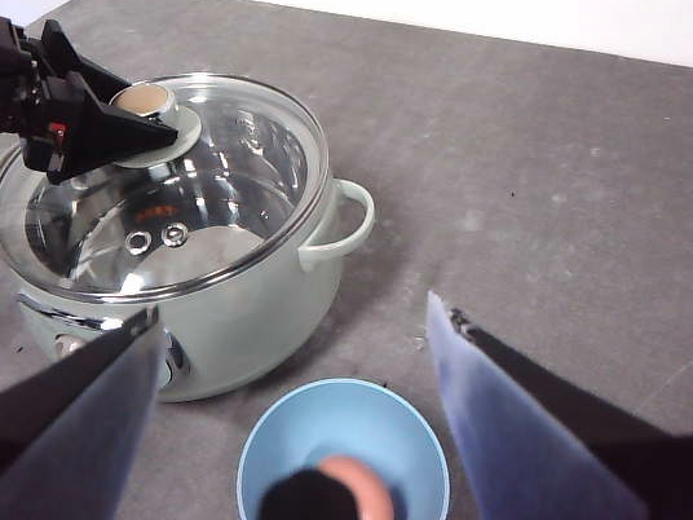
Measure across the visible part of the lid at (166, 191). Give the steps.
True size ≈ 22.9 cm
Endpoints: (14, 270), (313, 116)
Size in pixels = sqrt((313 - 14)^2 + (270 - 116)^2) = 336 px
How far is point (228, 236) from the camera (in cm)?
52.7
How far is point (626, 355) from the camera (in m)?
0.427
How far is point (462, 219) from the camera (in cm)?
54.4
